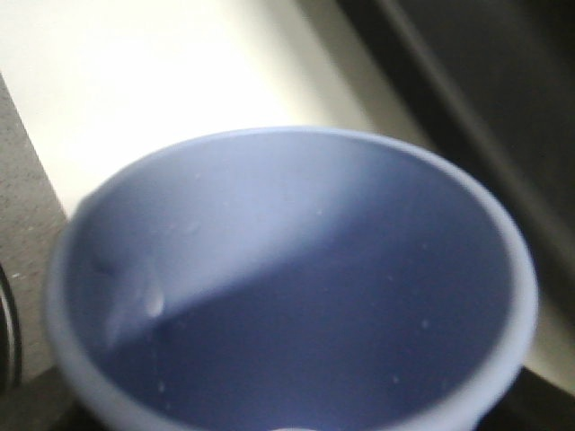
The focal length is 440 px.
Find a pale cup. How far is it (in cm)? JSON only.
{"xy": [287, 287], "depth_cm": 12.7}
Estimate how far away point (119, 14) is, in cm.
37.3
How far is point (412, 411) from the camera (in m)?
0.101
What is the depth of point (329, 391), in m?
0.132
